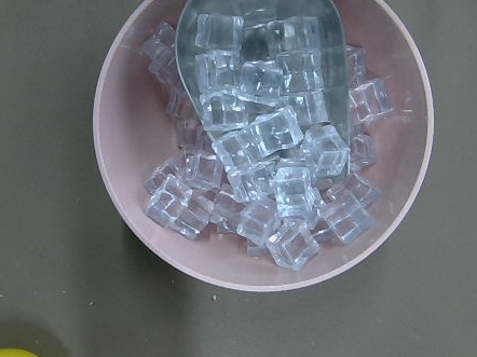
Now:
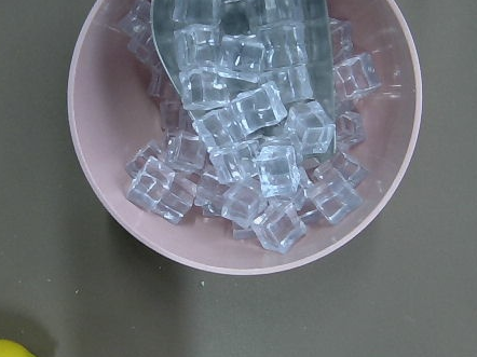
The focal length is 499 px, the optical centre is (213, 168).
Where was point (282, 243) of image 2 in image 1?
[295, 260]
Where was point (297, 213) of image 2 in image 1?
[310, 231]
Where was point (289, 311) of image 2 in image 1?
[299, 326]
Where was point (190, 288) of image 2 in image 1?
[202, 302]
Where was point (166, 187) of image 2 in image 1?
[184, 204]
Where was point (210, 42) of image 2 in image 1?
[231, 67]
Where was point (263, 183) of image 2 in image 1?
[279, 203]
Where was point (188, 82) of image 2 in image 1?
[208, 104]
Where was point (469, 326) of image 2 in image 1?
[475, 344]
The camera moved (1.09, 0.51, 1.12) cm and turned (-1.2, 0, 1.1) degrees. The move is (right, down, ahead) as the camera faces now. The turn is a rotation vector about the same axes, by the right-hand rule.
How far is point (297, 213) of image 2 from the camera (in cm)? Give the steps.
Match in image 1: (310, 231)
Lens distortion: small
With the camera's turn undone = (310, 231) rotated by (1.2, 0, -1.1) degrees = (311, 219)
Disparity in x = 311 - 297 = 14 px
Pixels from centre = 311 - 213 = 98 px
Depth = (focal length * move right - pixels from centre * move ahead) / disparity = (499 * 1.09 - 98 * 1.12) / 14 = (543.91 - 109.76) / 14 = 434.15 / 14 = 31.0 cm
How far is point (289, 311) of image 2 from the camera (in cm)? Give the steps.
Match in image 1: (299, 326)
Lens distortion: small
With the camera's turn undone = (299, 326) rotated by (1.2, 0, -1.1) degrees = (301, 313)
Disparity in x = 301 - 289 = 12 px
Pixels from centre = 301 - 213 = 88 px
Depth = (focal length * move right - pixels from centre * move ahead) / disparity = (499 * 1.09 - 88 * 1.12) / 12 = (543.91 - 98.56) / 12 = 445.35 / 12 = 37.1 cm
